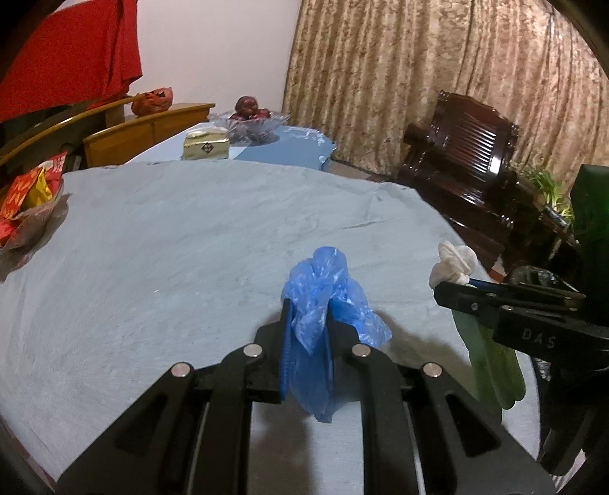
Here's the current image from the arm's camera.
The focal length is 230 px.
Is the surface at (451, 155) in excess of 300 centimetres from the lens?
nope
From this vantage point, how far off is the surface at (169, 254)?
25.7 centimetres
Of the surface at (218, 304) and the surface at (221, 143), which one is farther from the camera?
the surface at (221, 143)
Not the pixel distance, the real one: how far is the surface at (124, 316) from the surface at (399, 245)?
36.5 centimetres
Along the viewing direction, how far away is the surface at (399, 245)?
32.8 centimetres
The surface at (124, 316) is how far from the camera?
17.9 centimetres
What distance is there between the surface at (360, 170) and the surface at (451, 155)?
90.3 centimetres
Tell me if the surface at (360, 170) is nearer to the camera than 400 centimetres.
yep
